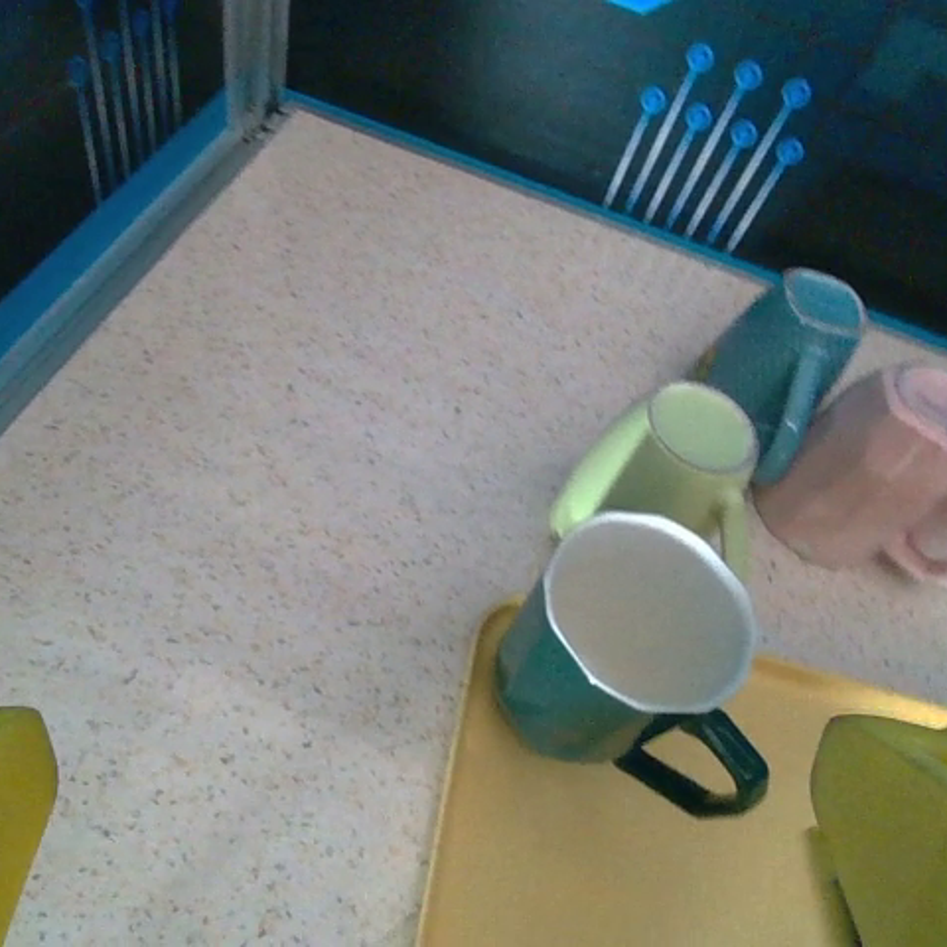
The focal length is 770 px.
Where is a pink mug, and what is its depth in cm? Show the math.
Position in the image: (890, 448)
Edges: (823, 414), (924, 516)
Span in the image = √((924 − 823)² + (516 − 414)²) = 144 px
True span ≈ 7.7 cm
Distance from the camera = focal length × true span / span in the image = 770 × 7.7 / 144 = 41.2 cm
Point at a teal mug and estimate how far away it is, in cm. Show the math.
Position in the image: (778, 360)
Edges: (721, 337), (822, 395)
Span in the image = √((822 − 721)² + (395 − 337)²) = 116 px
True span ≈ 6.9 cm
Distance from the camera = focal length × true span / span in the image = 770 × 6.9 / 116 = 45.8 cm
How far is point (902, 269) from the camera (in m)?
0.619
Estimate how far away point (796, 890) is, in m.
0.349
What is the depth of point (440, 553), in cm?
41.9
